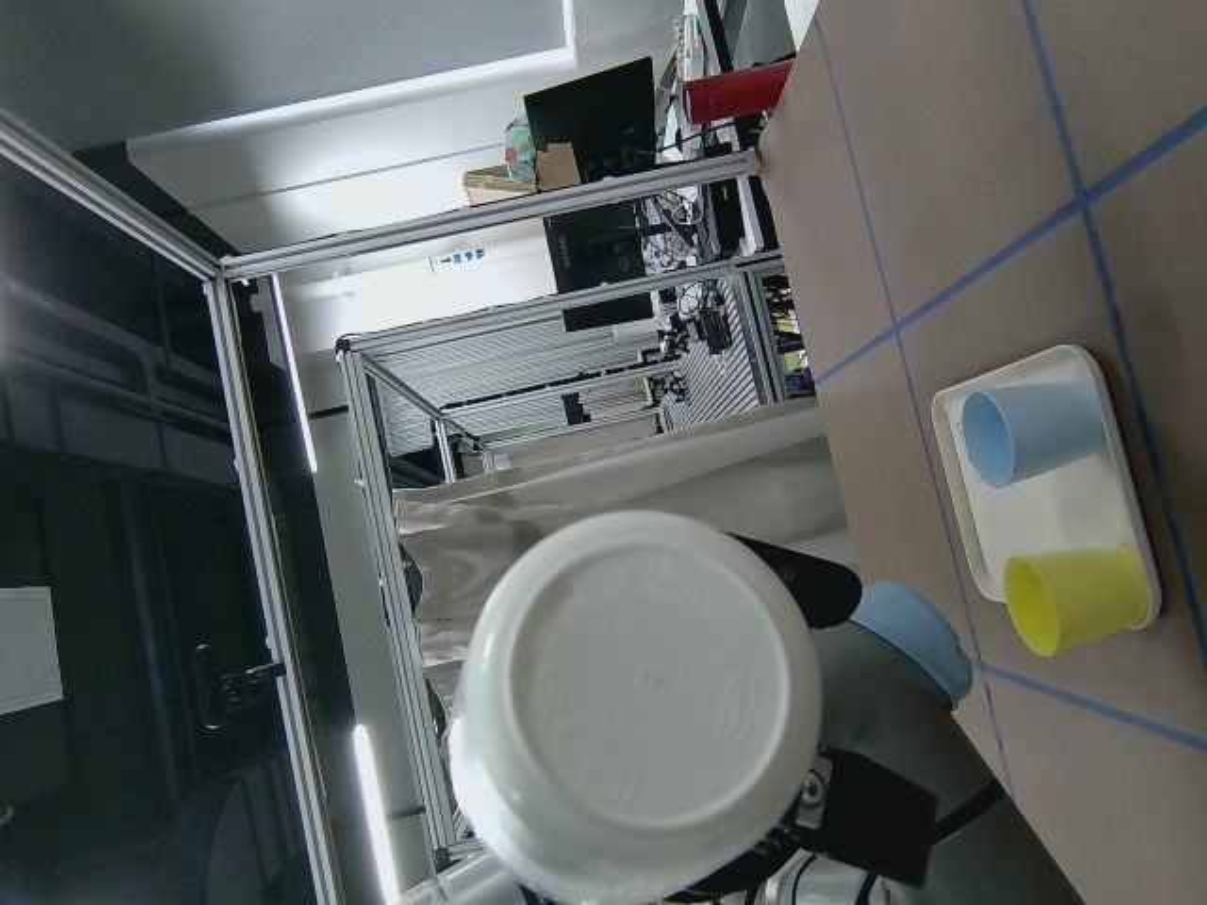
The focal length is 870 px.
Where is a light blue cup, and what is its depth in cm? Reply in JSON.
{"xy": [1025, 432], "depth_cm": 63.2}
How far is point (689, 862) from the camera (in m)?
0.259
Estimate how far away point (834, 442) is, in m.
1.383
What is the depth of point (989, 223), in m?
0.763
